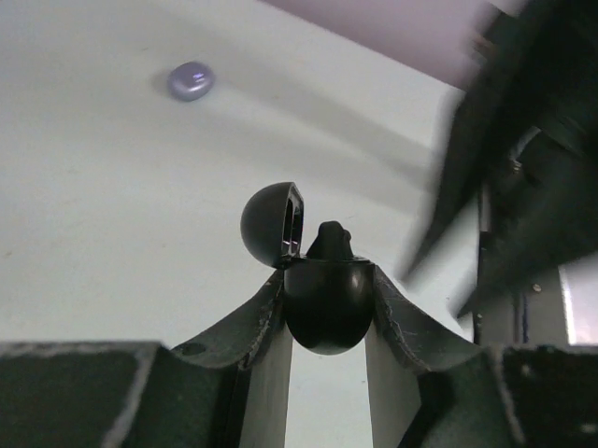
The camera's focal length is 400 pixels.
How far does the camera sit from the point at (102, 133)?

47.8 centimeters.

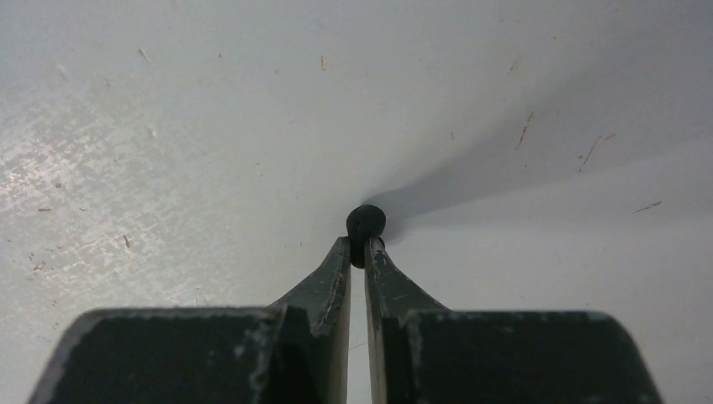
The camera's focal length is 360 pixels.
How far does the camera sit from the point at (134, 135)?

14.4 centimeters.

